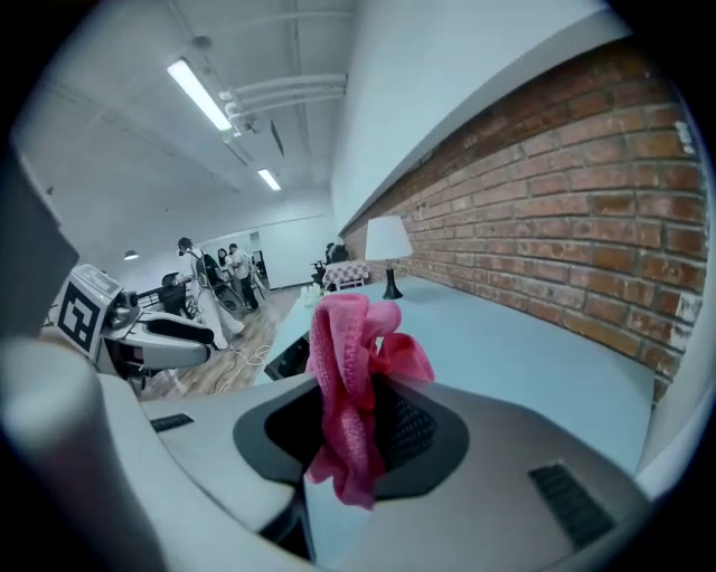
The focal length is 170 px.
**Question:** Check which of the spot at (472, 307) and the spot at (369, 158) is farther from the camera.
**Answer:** the spot at (369, 158)

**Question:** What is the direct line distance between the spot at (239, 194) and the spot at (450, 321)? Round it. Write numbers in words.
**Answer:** five hundred thirty-four centimetres

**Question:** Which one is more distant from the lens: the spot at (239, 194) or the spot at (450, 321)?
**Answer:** the spot at (239, 194)

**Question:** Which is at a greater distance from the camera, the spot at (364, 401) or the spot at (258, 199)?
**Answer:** the spot at (258, 199)

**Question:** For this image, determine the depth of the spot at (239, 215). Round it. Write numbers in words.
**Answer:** three hundred eighty-three centimetres

